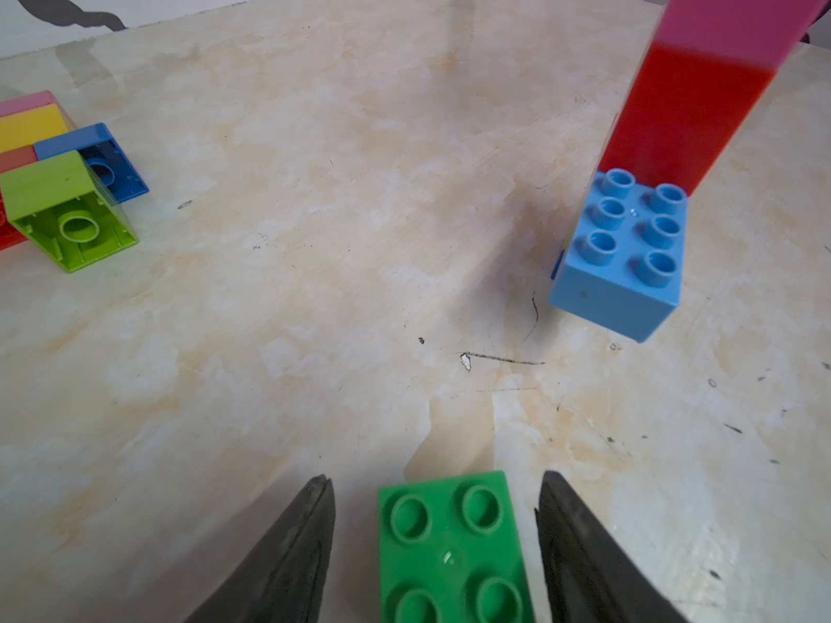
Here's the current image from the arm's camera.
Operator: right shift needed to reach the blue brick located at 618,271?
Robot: Yes
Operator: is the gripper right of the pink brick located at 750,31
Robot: No
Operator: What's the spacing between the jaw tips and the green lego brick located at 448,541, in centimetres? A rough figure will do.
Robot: 2 cm
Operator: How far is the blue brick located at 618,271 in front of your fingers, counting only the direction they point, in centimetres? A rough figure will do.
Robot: 3 cm
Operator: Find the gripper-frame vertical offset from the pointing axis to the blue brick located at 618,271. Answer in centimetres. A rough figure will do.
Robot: Up 5 cm
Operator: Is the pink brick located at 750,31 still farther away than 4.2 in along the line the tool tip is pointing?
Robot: No
